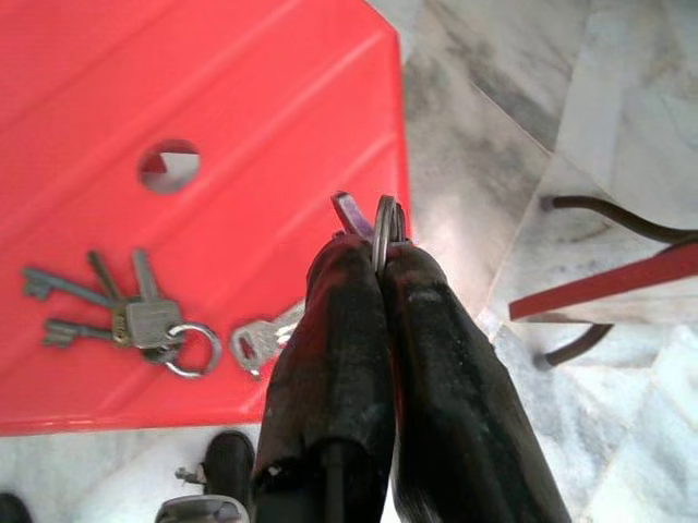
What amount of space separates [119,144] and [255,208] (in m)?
0.077

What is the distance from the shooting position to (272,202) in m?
0.231

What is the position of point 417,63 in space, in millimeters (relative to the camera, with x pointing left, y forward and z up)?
(-124, 778, 348)

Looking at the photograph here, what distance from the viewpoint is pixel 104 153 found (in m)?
0.223

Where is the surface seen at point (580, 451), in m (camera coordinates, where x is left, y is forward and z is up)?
(-0.374, 0.700, -0.307)

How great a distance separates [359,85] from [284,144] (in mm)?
58

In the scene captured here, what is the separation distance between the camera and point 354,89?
253 millimetres

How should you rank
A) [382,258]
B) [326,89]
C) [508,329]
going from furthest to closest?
[508,329], [326,89], [382,258]

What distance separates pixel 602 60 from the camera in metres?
0.850

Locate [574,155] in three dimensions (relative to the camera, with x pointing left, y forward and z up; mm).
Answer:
(-417, 804, 192)

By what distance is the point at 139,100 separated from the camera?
23.2cm

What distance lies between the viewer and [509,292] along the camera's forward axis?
72.7cm

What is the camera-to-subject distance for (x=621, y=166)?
0.818m

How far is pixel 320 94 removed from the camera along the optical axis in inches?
9.82

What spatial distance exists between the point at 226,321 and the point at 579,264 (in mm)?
721

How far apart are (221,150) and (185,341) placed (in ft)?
0.329

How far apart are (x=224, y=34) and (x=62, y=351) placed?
18.6 centimetres

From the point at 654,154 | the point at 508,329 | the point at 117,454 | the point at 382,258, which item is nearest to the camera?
the point at 382,258

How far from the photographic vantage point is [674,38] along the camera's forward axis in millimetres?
884

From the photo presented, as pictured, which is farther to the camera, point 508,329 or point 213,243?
point 508,329

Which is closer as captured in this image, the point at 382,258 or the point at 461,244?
the point at 382,258

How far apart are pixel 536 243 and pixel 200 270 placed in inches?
26.42
